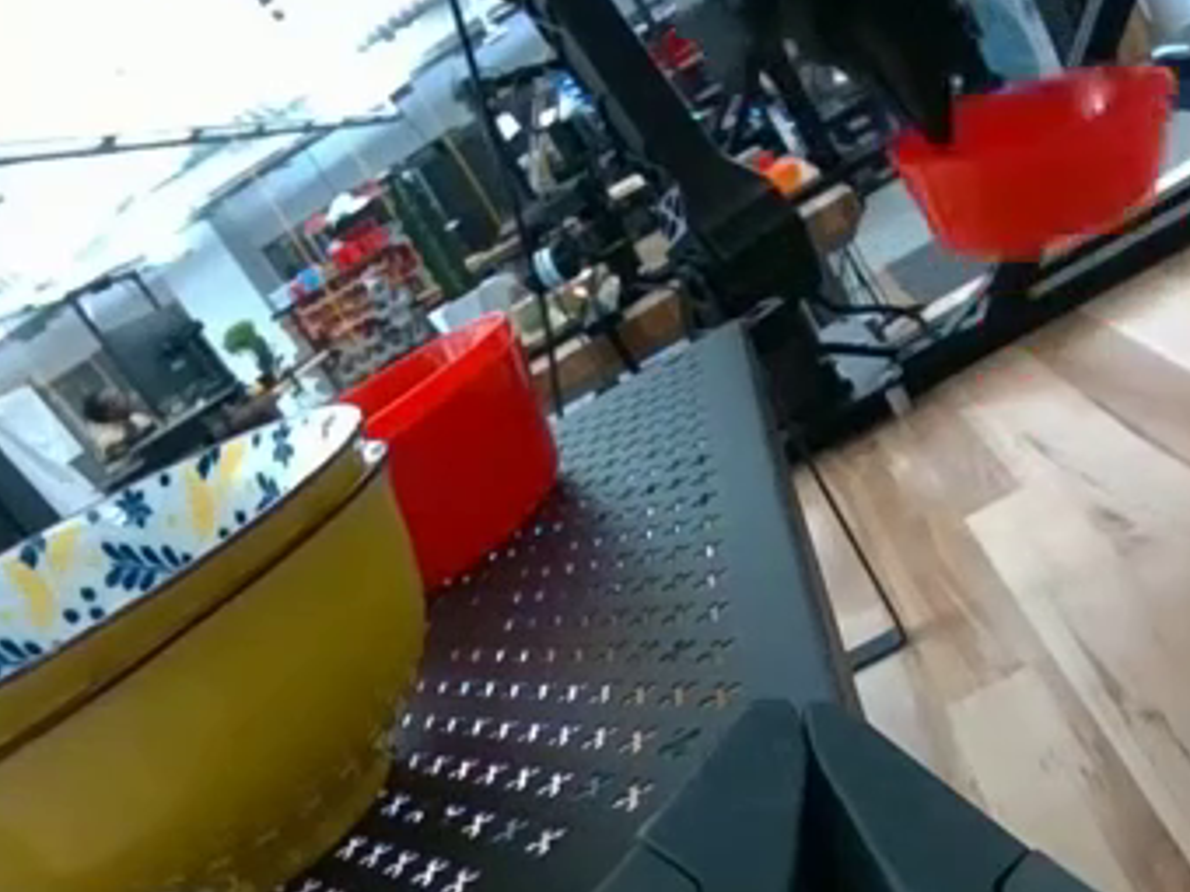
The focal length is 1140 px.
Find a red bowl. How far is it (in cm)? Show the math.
Position in the image: (1041, 173)
Edges: (917, 199), (1164, 134)
Size in the image = sqrt((1164 - 917)**2 + (199 - 134)**2) = 255 px
Physical size ~ 10.5 cm
Depth = focal length * physical size / size in the image = 1140 * 10.5 / 255 = 46.9 cm
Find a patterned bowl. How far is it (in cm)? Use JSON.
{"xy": [61, 575], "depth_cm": 27.0}
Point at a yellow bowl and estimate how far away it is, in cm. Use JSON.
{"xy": [187, 788], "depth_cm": 19.7}
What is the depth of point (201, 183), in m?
4.86
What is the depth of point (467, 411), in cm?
35.7
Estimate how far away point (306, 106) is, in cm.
490.6
